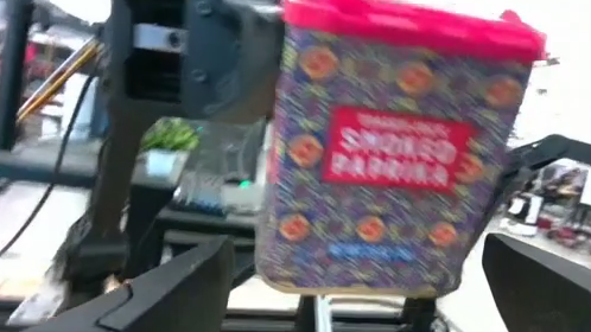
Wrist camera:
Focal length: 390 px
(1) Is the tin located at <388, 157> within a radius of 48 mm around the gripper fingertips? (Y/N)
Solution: Y.
